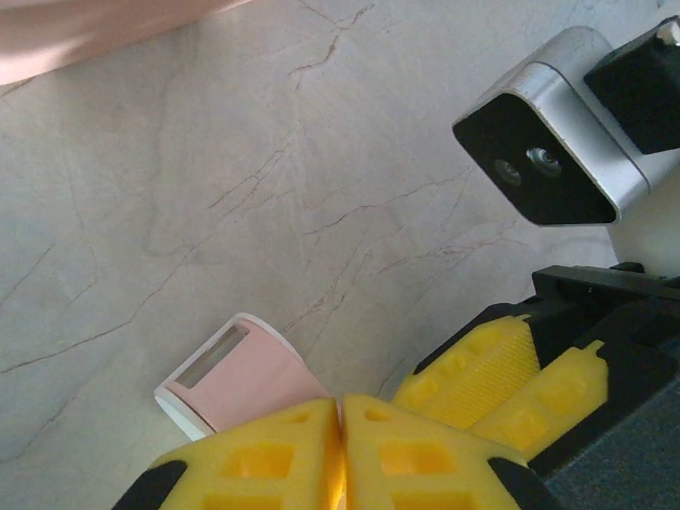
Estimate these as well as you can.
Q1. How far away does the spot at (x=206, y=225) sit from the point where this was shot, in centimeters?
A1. 11.5 centimeters

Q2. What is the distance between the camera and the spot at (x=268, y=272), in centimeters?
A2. 12.5 centimeters

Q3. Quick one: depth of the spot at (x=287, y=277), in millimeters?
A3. 129 millimeters

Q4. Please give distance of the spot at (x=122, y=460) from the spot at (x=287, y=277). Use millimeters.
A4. 63 millimeters

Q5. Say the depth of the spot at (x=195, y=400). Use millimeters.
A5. 85 millimeters

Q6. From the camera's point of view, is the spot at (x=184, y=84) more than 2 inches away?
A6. yes

